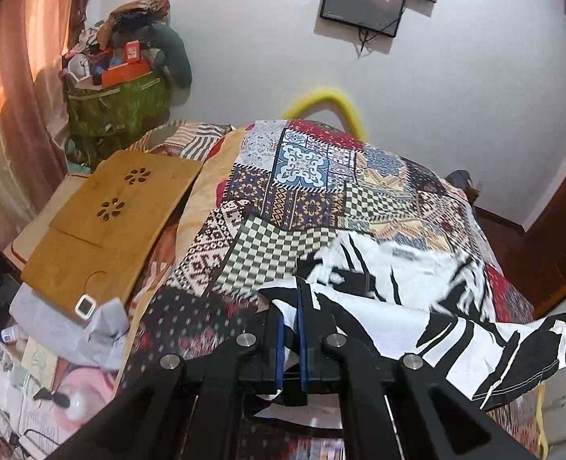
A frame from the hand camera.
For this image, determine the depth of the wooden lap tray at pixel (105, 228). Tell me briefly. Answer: Around 17.6 in.
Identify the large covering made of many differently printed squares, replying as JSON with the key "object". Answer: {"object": "patchwork bedspread"}
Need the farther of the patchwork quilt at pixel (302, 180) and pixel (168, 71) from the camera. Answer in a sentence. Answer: My answer is pixel (168, 71).
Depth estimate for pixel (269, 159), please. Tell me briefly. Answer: Around 23.8 in.
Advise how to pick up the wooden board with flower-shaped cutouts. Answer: Grip it by opposite edges, keeping it level.
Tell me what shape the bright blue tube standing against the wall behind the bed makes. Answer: The tube behind the bed is yellow, not blue, and it forms an arch.
